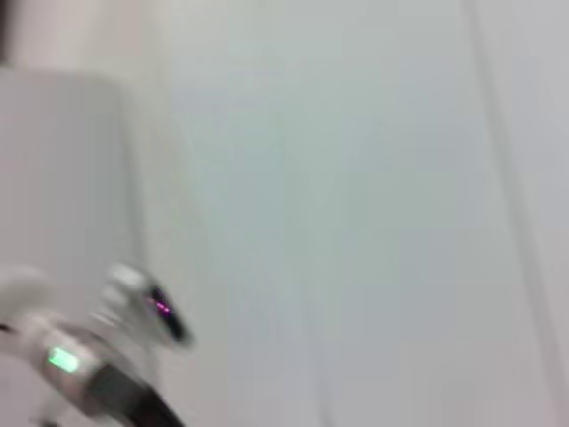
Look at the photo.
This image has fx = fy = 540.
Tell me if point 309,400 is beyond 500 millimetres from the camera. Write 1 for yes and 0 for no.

1

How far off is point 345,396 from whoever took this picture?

702 millimetres

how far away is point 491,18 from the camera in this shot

525 millimetres

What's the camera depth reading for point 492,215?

534 millimetres

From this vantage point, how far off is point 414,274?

608 millimetres

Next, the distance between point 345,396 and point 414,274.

205 millimetres

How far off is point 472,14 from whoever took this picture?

540 millimetres

